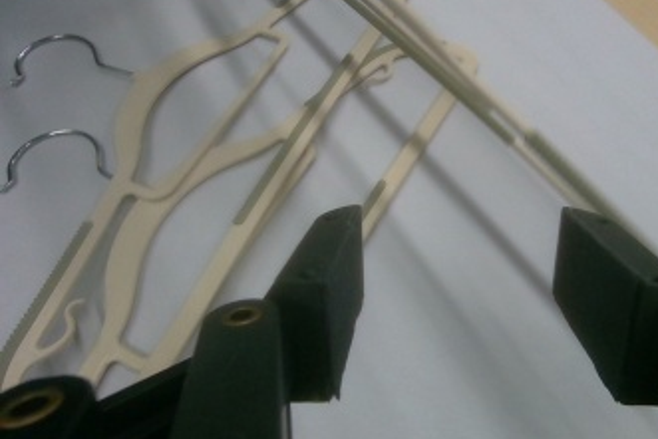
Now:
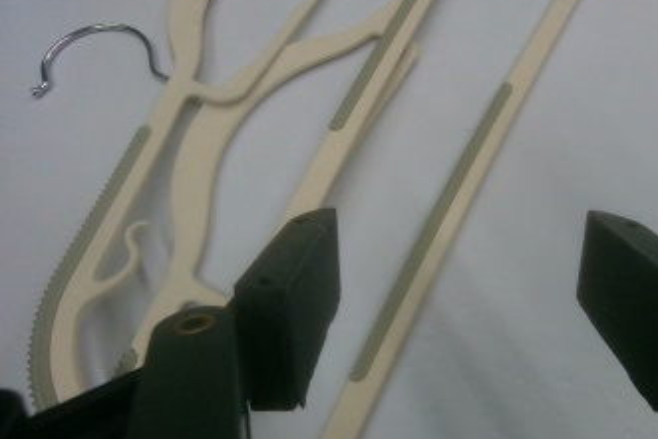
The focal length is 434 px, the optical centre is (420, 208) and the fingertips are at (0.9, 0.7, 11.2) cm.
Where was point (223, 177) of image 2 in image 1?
[148, 261]
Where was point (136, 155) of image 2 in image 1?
[79, 244]
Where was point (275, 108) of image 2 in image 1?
[194, 203]
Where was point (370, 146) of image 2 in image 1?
[265, 236]
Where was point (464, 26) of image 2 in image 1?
[354, 131]
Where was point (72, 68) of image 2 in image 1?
[33, 168]
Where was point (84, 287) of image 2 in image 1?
[28, 353]
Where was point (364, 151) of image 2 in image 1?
[259, 242]
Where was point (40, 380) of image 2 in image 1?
out of view
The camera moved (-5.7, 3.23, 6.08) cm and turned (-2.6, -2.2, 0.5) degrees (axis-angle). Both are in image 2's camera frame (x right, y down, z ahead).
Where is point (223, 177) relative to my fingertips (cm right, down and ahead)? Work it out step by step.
Match in image 1: (148, 261)
Lens distortion: small
Corrected for the turn = (148, 261) rotated by (2.6, 2.2, -0.5) degrees = (172, 242)
Parallax in y = 242 − 177 = 65 px
Pixels from centre = 242 − 208 = 34 px
Depth = (focal length × move down − pixels from centre × move ahead) ÷ parallax = (434 × 3.23 − 34 × 6.08) ÷ 65 = (1401.82 − 206.72) ÷ 65 = 1195.1 ÷ 65 = 18.4 cm
Right of the camera = (x − centre x) × depth ÷ focal length = (223 − 420) × 18.4 ÷ 434 = -8.4 cm
Down from the camera = (y − centre y) × depth ÷ focal length = (177 − 208) × 18.4 ÷ 434 = -1.3 cm
Offset = (right, down, depth) − fingertips = (-8.4, -1.3, 18.4) − (0.9, 0.7, 11.2) = (-9.3, -2.0, 7.2) cm
Between the fingers? no
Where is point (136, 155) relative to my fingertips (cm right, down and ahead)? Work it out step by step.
Match in image 1: (79, 244)
Lens distortion: small
Corrected for the turn = (79, 244) rotated by (2.6, 2.2, -0.5) degrees = (106, 226)
Parallax in y = 226 − 155 = 71 px
Pixels from centre = 226 − 208 = 18 px
Depth = (focal length × move down − pixels from centre × move ahead) ÷ parallax = (434 × 3.23 − 18 × 6.08) ÷ 71 = (1401.82 − 109.44) ÷ 71 = 1292.38 ÷ 71 = 18.2 cm
Right of the camera ≈ -12.1 cm
Down from the camera ≈ -2.2 cm
Offset = (right, down, depth) − fingertips = (-12.1, -2.2, 18.2) − (0.9, 0.7, 11.2) = (-13.0, -2.9, 7.0) cm
Between the fingers? no
